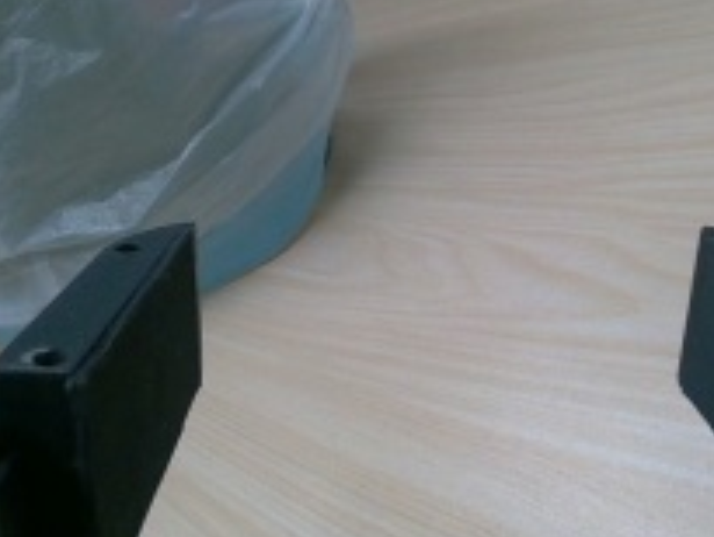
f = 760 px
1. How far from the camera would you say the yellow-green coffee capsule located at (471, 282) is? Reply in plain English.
I can't answer that: there isn't a yellow-green coffee capsule in the photo.
